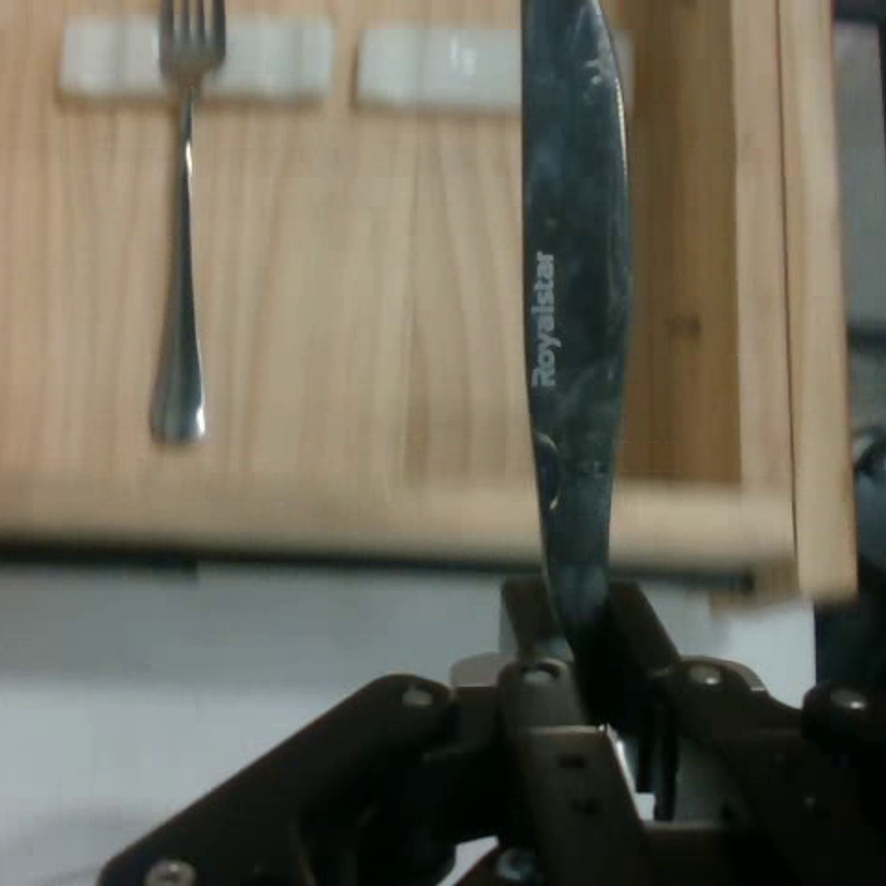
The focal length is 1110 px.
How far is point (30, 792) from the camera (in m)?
0.415
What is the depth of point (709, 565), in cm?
36.5
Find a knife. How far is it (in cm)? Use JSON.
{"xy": [574, 115], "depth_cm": 15.4}
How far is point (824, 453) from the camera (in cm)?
36.0
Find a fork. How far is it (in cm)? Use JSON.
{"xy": [192, 45], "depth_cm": 46.8}
